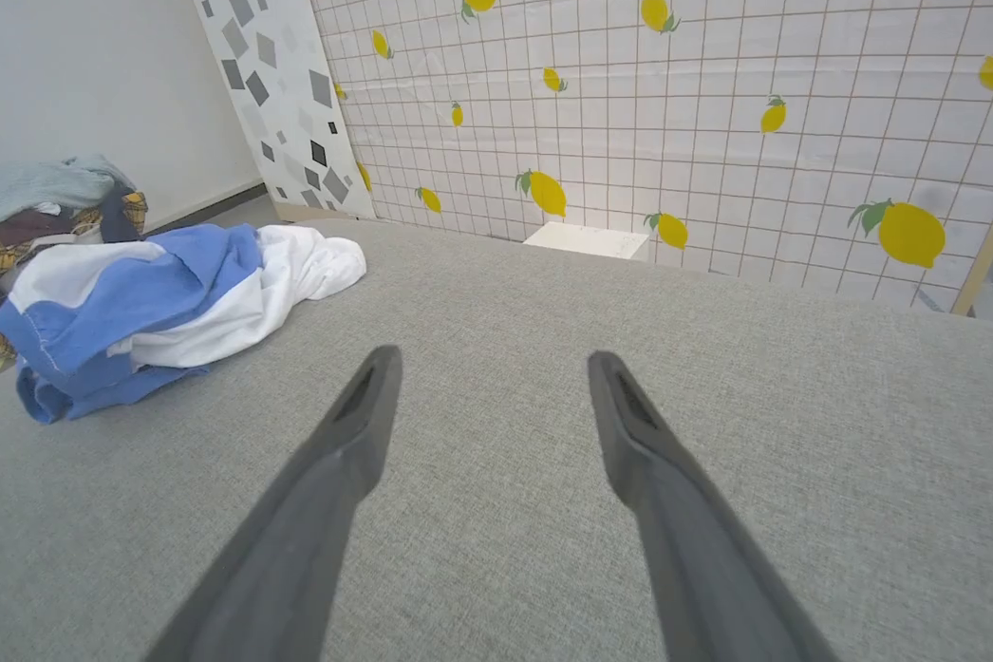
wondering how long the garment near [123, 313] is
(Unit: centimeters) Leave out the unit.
24.4
